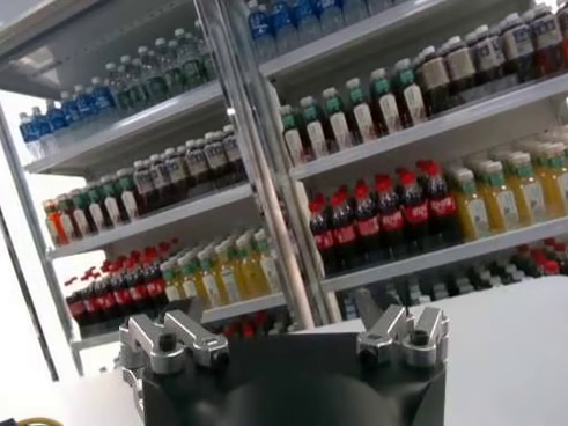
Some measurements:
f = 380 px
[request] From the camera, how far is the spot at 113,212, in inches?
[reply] Depth: 54.4 inches.
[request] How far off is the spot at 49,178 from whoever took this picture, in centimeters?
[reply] About 216.4 centimeters from the camera.
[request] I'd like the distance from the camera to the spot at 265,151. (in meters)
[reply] I'd say 1.103 meters.
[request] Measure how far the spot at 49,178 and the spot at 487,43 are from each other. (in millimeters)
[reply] The distance is about 2225 millimeters.
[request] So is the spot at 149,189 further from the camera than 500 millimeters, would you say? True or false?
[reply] true
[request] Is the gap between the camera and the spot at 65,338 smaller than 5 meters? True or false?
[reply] true
